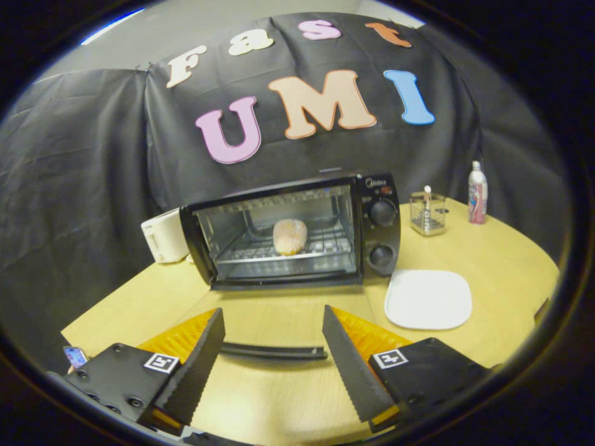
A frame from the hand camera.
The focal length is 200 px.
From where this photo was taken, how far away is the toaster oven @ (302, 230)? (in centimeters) 33.2 centimeters.
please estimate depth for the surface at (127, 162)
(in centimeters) 67.1 centimeters.
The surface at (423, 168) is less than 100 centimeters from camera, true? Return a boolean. True
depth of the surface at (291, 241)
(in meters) 0.313 meters.
